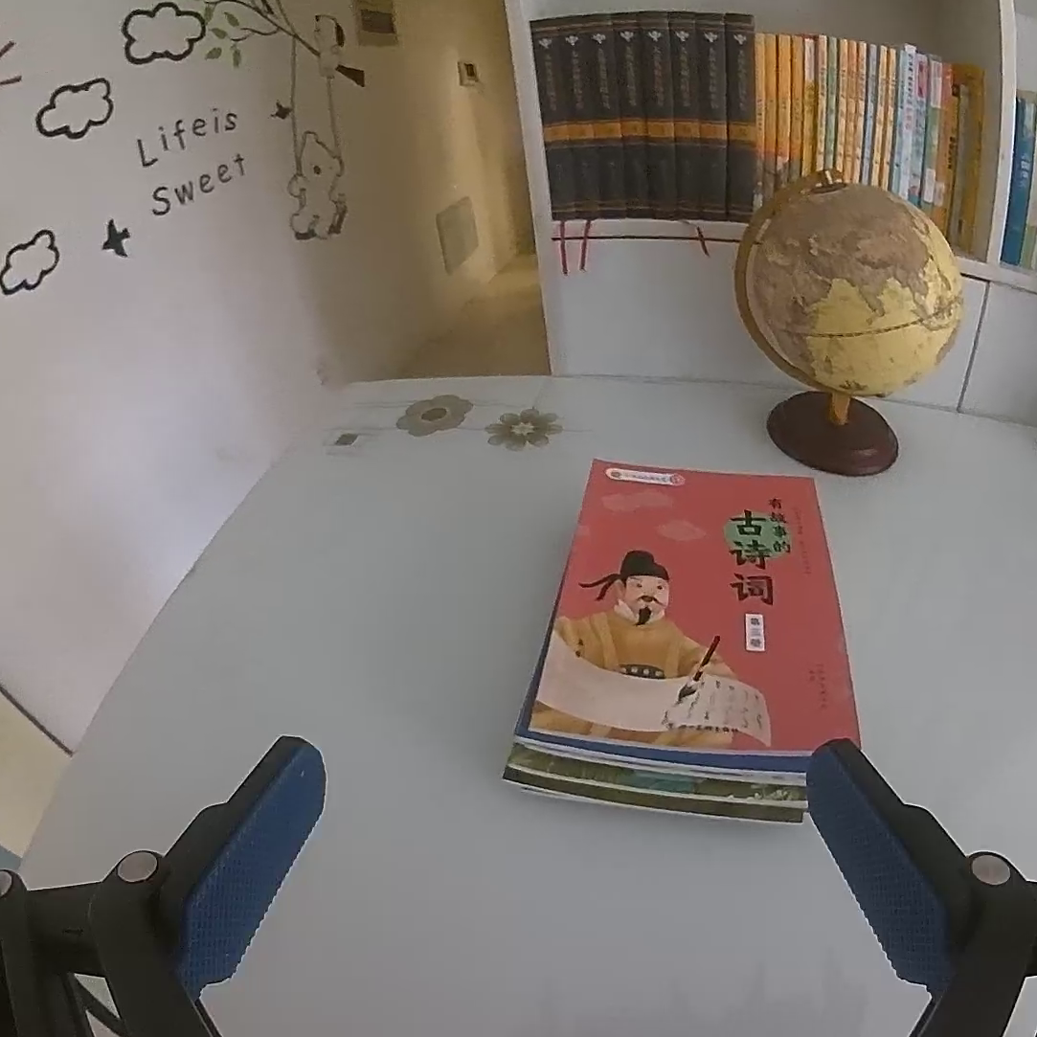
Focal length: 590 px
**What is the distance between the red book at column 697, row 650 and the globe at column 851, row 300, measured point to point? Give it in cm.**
About 28.5 centimeters.

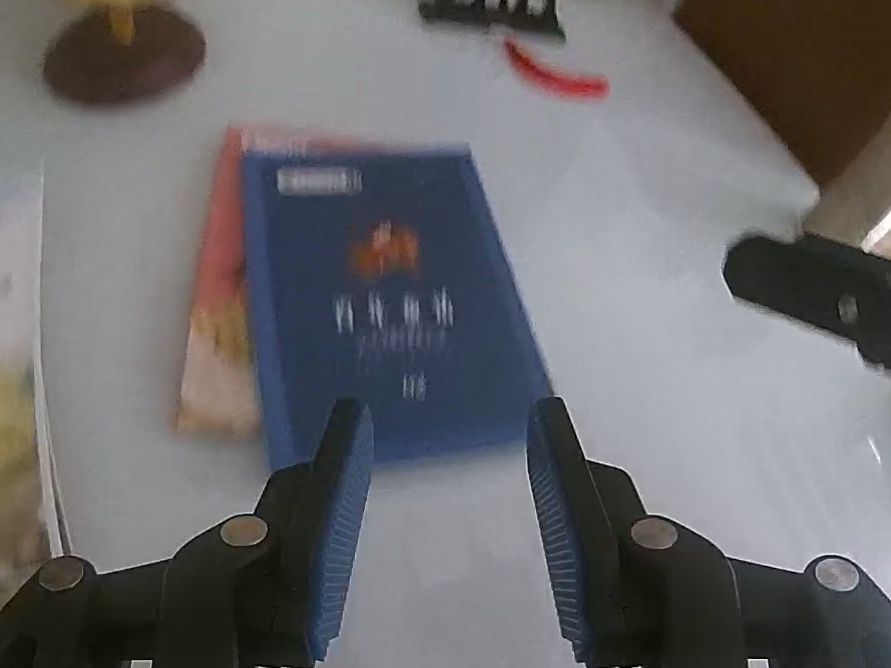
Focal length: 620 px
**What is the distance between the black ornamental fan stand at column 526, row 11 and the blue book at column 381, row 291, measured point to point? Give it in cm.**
About 38.9 centimeters.

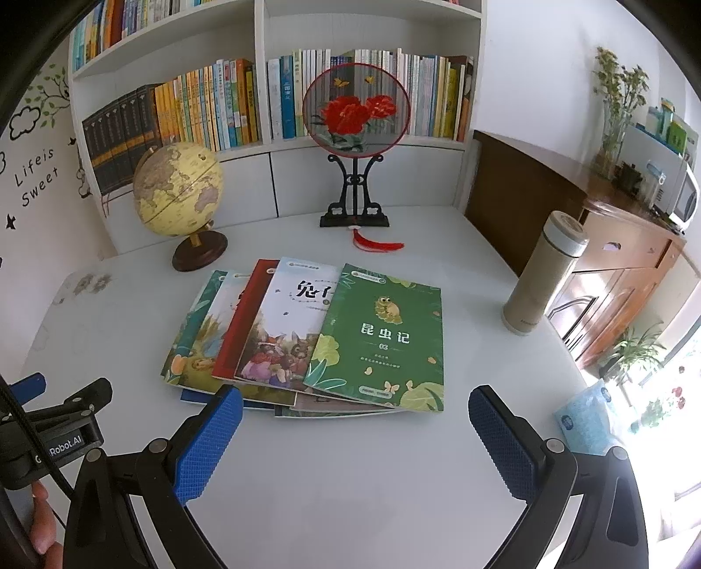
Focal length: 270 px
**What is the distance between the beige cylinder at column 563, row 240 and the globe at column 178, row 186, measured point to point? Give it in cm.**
About 57.4 centimeters.

